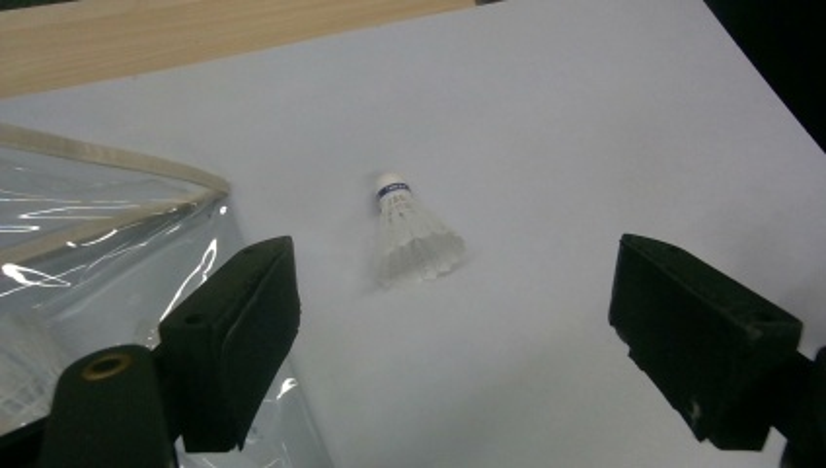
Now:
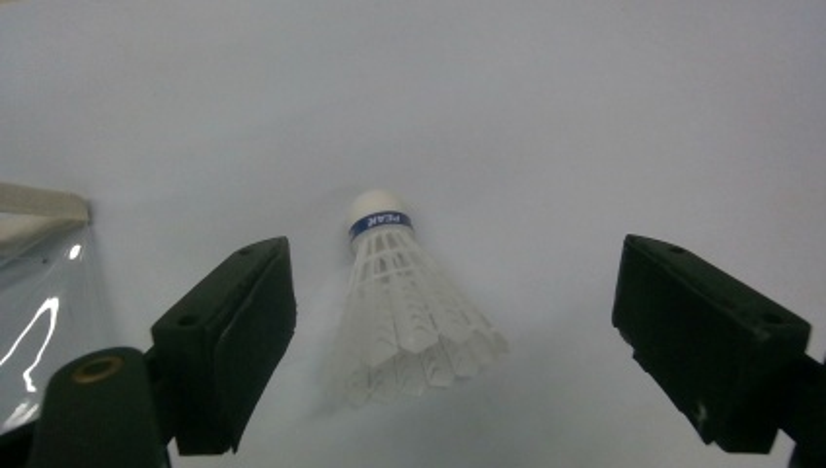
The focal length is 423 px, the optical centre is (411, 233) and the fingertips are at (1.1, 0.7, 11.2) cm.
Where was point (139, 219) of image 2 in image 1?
[256, 191]
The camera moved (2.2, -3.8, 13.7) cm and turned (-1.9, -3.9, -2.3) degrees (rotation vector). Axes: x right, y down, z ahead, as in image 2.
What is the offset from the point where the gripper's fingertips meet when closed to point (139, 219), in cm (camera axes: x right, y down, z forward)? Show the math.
Match in image 1: (256, 191)
Lens distortion: small
Without the rotation = (256, 191) rotated by (1.9, 3.9, 2.3) degrees = (289, 172)
Disparity in x = 289 − 139 = 150 px
Pixels from centre = 289 − 411 = -122 px
Depth = (focal length × move right − pixels from centre × move ahead) / disparity = (423 × 2.2 − (-122) × 13.7) / 150 = (930.6 − (-1671.4)) / 150 = 2602 / 150 = 17.3 cm
Right of the camera = (x − centre x) × depth / focal length = (139 − 411) × 17.3 / 423 = -11.1 cm
Down from the camera = (y − centre y) × depth / focal length = (219 − 233) × 17.3 / 423 = -0.6 cm
From the fingertips = (right, down, depth) − fingertips = (-11.1, -0.6, 17.3) − (1.1, 0.7, 11.2) = (-12.2, -1.3, 6.1) cm
Between the fingers? no
